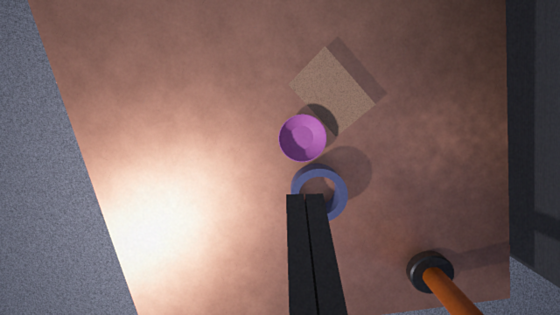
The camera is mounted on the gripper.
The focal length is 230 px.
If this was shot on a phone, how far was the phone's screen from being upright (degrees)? 79 deg
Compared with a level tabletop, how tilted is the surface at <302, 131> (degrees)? 0 deg
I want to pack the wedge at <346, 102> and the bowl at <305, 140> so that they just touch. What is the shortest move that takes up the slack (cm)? 2.0 cm
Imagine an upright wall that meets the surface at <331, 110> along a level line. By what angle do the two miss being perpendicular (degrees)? 15 deg
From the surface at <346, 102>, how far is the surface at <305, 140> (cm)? 10.2 cm
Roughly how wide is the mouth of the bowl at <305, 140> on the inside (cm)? 8.6 cm
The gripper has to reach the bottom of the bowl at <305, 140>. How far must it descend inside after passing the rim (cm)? 2.3 cm
